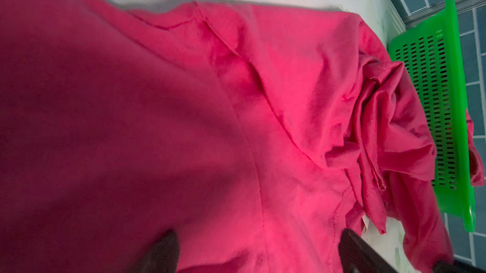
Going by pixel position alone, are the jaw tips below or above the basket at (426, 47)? below
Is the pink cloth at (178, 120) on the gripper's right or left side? left
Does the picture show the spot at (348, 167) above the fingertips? yes
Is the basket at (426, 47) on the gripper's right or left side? right
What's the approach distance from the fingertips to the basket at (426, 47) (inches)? about 11.8 inches
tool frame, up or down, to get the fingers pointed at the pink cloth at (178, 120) up
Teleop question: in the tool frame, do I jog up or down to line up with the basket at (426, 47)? up
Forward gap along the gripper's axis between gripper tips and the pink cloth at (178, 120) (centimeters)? about 3.4 centimeters
